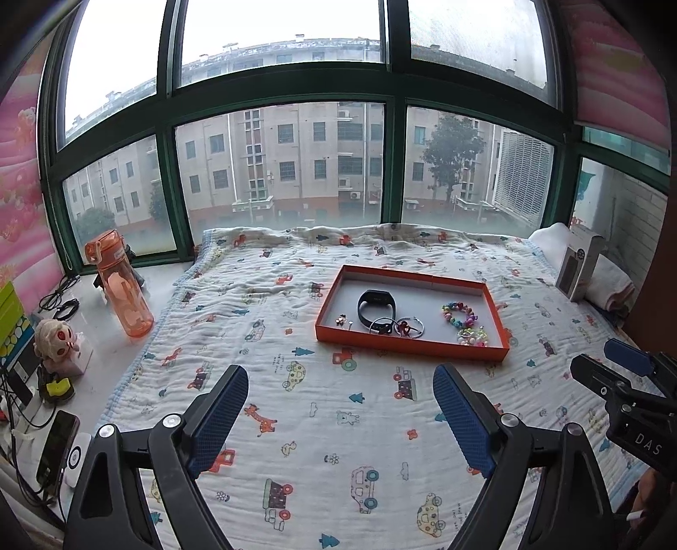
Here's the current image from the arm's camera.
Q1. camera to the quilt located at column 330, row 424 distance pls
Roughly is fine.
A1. 28cm

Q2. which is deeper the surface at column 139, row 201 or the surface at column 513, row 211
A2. the surface at column 513, row 211

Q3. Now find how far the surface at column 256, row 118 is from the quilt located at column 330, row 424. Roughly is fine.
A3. 68cm

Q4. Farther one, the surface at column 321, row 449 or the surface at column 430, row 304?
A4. the surface at column 430, row 304

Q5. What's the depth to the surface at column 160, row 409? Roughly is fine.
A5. 28cm

